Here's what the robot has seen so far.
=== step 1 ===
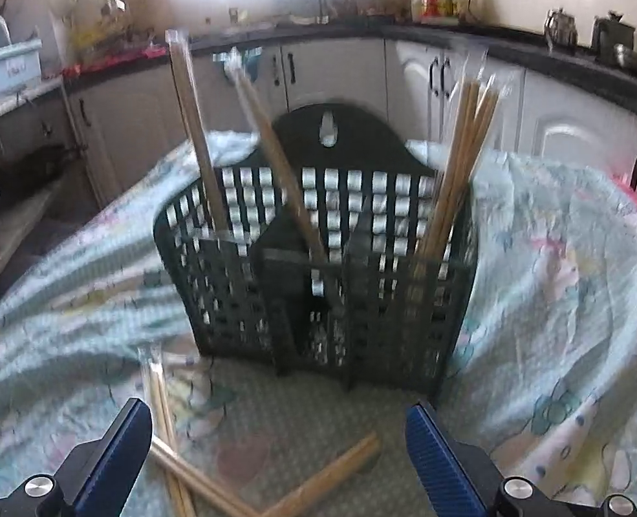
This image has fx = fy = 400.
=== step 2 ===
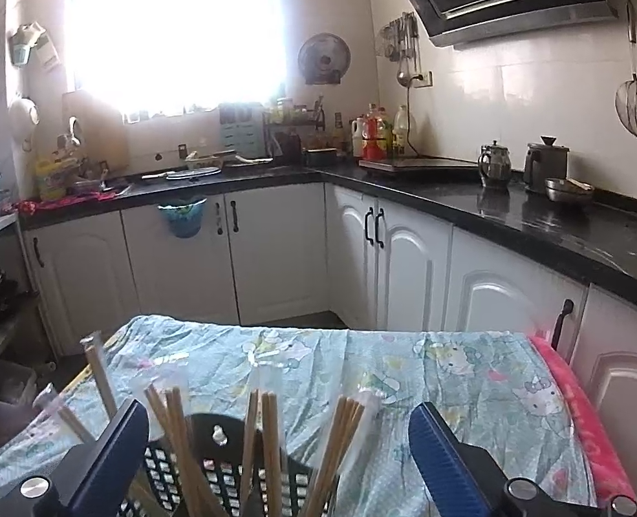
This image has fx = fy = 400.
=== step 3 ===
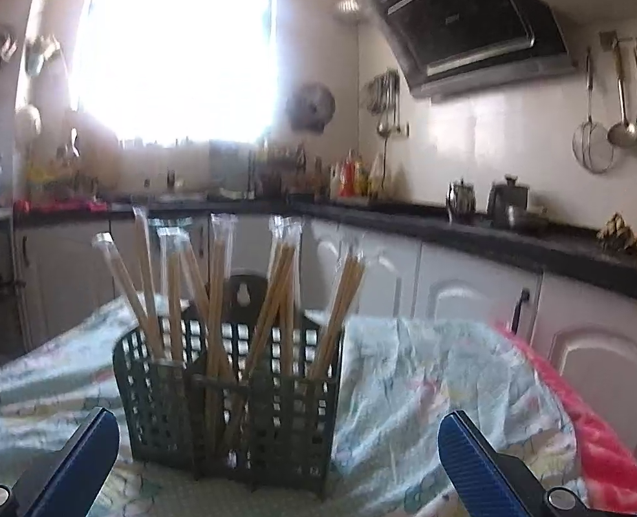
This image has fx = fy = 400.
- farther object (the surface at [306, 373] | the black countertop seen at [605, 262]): The black countertop seen at [605, 262].
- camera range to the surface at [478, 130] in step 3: 1.48m.
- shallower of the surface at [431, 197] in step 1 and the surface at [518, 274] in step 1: The surface at [431, 197] in step 1.
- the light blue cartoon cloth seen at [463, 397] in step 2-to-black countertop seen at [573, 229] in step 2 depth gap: 0.17m.
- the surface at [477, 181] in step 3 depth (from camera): 1.50m.
